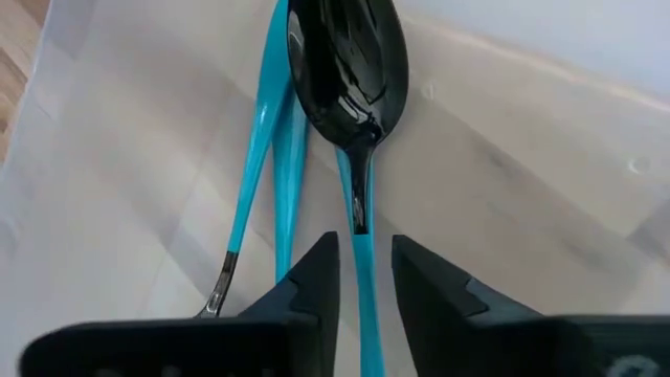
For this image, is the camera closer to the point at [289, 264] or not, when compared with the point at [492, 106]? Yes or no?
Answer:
no
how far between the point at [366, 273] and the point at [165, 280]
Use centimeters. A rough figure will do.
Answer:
about 11 cm
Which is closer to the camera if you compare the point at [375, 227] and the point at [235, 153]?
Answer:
the point at [375, 227]
